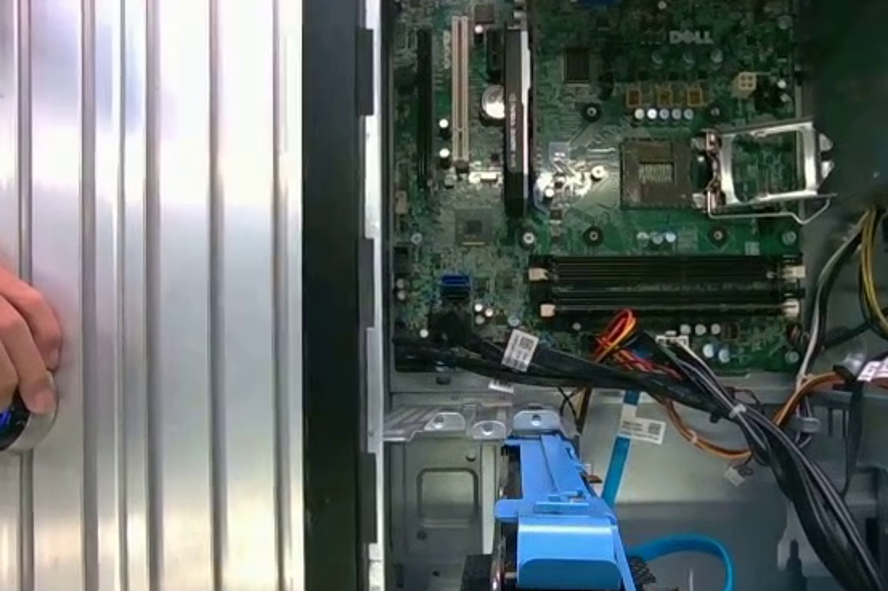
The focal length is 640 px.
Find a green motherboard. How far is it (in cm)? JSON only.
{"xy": [630, 76], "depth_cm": 38.3}
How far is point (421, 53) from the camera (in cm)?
37.5
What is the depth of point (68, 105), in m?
0.393
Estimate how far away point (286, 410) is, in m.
0.394
